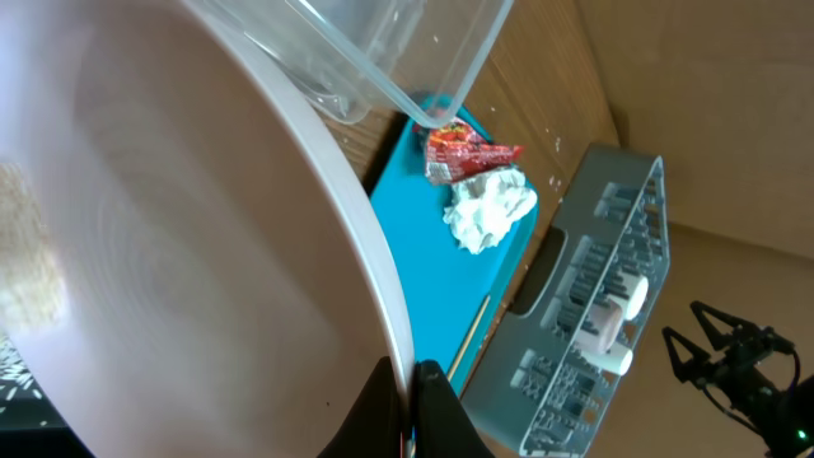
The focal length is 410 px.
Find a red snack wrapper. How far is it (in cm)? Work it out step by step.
Position in the image: (459, 154)
Edges: (459, 118), (477, 174)
Size in pixels = sqrt((477 - 459)^2 + (174 - 118)^2) = 59 px
True size: about 6.0 cm
Distance from the camera = focal length * true size / size in pixels = 410 * 6.0 / 59 = 41.7 cm
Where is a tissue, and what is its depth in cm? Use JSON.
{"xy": [492, 197], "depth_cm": 44.3}
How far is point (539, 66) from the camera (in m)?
0.494
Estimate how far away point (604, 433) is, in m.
1.043
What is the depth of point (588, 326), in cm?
74.9
